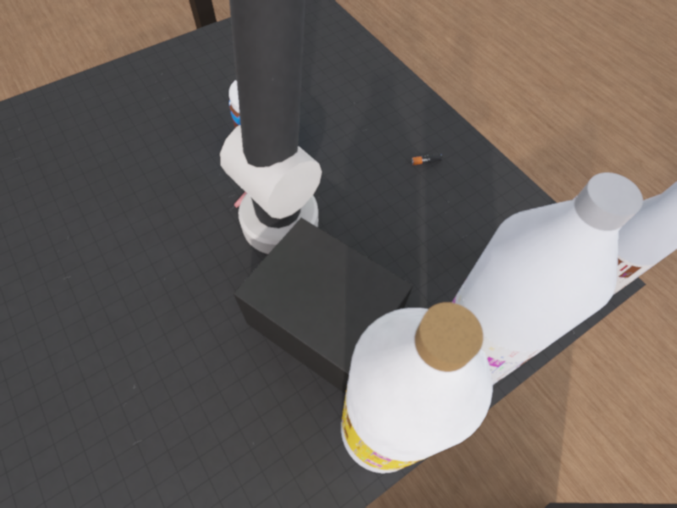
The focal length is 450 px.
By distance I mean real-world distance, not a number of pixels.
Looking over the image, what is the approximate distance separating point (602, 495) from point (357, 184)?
1.15 meters

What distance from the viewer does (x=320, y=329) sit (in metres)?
0.44

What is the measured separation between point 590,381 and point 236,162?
1.31m

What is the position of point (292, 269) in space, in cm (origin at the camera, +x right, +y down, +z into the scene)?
(-4.9, 1.7, 47.0)

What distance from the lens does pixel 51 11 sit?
2147 mm

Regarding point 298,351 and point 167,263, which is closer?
point 298,351

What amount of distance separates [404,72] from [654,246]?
48.7 centimetres

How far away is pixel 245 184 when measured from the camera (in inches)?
19.05

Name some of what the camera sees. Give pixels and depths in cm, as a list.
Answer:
- box (318, 299): 45.4 cm
- bottle (415, 386): 23.2 cm
- battery (426, 159): 65.3 cm

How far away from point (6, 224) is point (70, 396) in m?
0.27

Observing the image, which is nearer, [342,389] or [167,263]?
[342,389]

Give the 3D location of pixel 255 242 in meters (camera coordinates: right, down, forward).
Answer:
(-0.104, -0.014, 0.563)

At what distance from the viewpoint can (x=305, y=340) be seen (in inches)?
17.04

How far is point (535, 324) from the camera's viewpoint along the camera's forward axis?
1.039 ft

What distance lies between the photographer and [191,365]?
1.672ft

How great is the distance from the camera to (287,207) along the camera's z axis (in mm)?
502

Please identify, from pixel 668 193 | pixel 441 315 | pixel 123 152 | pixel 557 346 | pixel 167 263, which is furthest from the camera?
pixel 123 152

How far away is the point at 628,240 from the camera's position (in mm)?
440
